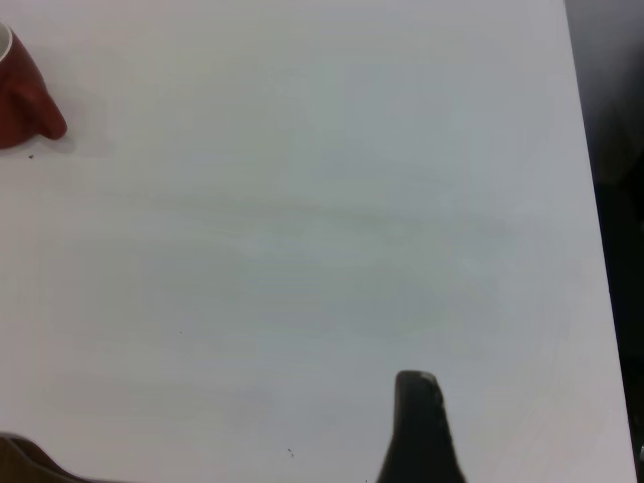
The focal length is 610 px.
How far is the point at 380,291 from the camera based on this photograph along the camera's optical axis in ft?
1.70

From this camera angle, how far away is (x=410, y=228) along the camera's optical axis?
0.55 metres

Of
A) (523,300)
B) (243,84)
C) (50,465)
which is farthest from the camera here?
(243,84)

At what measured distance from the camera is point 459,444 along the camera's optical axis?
0.46 meters

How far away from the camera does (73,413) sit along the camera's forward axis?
457 millimetres

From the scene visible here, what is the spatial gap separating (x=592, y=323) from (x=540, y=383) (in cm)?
7.3

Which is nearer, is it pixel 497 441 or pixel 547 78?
pixel 497 441

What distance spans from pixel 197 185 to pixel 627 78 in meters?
0.85

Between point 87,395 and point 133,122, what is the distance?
26.5 centimetres

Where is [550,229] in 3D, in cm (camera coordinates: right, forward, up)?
(21.1, 55.4, 1.5)

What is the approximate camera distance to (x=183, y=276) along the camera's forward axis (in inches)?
20.27

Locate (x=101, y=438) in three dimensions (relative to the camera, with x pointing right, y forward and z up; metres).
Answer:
(-0.156, 0.449, -0.139)

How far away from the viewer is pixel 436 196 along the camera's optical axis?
1.857 feet

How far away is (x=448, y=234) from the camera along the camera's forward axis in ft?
1.79

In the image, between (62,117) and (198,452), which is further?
(62,117)

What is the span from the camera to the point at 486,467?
1.480 ft

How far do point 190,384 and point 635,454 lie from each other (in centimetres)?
34.2

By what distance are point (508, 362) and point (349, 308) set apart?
0.13m

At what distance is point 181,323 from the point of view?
19.46 inches

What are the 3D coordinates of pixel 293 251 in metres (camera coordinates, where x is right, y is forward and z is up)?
(-0.020, 0.532, -0.004)

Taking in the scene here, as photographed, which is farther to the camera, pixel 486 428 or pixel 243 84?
pixel 243 84

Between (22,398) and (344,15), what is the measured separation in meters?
0.49

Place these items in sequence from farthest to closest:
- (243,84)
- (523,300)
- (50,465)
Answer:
(243,84)
(523,300)
(50,465)
